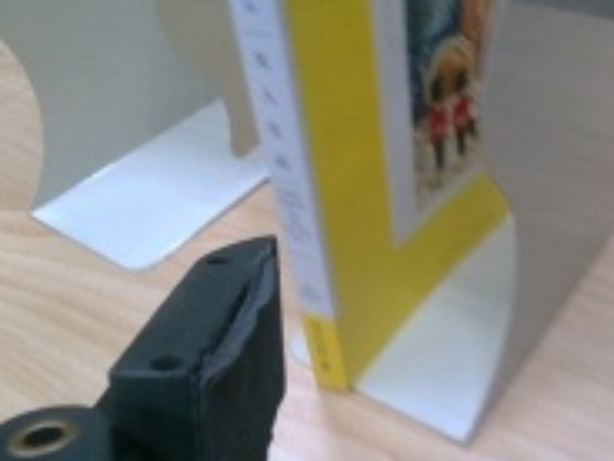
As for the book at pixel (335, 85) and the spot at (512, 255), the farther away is the spot at (512, 255).
